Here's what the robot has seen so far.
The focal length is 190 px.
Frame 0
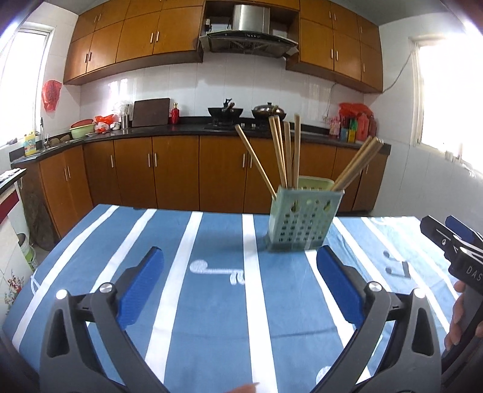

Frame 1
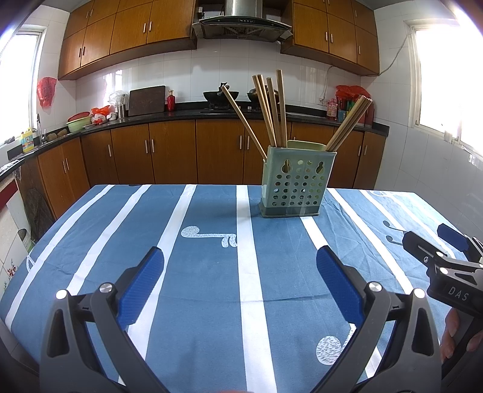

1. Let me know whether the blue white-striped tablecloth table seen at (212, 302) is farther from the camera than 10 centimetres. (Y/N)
Y
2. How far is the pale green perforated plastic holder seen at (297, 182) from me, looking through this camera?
Approximately 33.7 centimetres
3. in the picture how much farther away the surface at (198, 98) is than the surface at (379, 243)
Approximately 140.6 centimetres
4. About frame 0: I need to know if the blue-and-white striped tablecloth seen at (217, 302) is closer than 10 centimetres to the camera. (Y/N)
N
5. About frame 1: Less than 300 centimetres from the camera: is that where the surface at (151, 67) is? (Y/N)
Y
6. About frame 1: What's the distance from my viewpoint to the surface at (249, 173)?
Approximately 155.9 centimetres
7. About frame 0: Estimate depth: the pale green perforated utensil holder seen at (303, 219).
Approximately 34.0 centimetres
